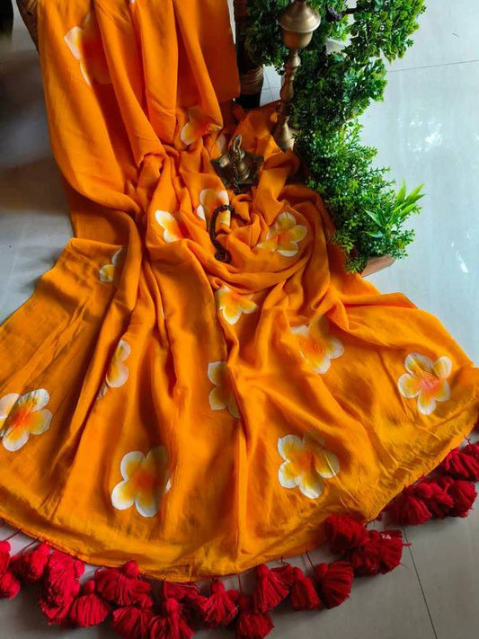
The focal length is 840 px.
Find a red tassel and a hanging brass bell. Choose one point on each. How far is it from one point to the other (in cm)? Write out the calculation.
Red tassel: at (121, 584), depth ~ 101.9 cm
Hanging brass bell: at (238, 166), depth ~ 124.7 cm
Gap across the image ~ 56.9 cm
Depth gap = 124.7 - 101.9 = 22.8 cm
Distance = sqrt(gap across the image**2 + depth gap**2) = sqrt(56.9**2 + 22.8**2) = 61.3 cm
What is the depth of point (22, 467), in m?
1.08
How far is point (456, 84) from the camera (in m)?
1.51
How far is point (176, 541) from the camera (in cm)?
105.2
